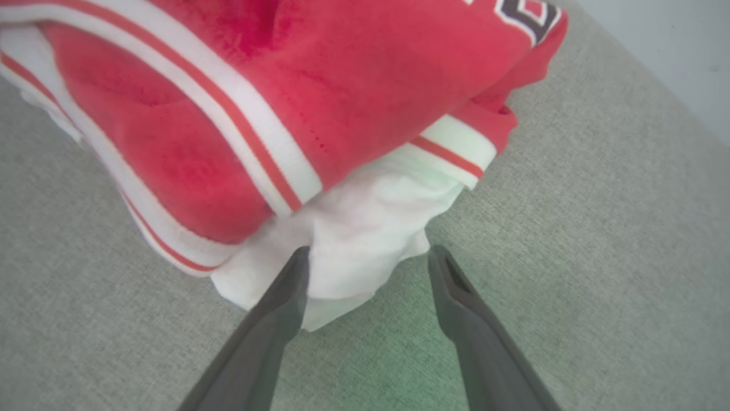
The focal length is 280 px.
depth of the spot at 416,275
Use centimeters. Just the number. 13
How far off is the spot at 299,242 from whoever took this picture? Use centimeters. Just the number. 11
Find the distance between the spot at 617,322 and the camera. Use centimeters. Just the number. 15
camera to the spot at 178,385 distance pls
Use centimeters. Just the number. 11
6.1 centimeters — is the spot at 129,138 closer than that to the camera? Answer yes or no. No
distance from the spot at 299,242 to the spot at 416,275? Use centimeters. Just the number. 6
